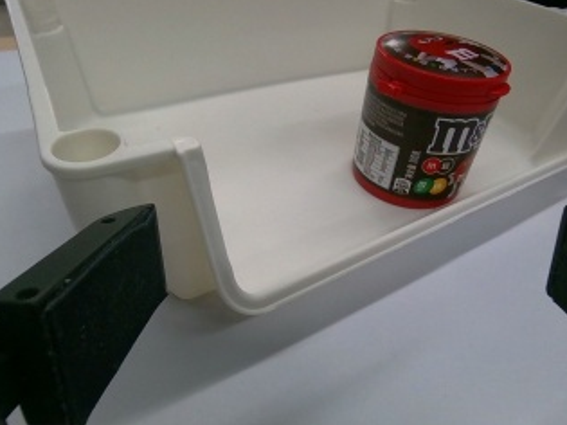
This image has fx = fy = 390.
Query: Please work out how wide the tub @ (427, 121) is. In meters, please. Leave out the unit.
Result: 0.062
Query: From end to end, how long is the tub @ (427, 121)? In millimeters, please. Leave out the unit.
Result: 89
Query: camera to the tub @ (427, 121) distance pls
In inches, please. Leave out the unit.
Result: 7.1
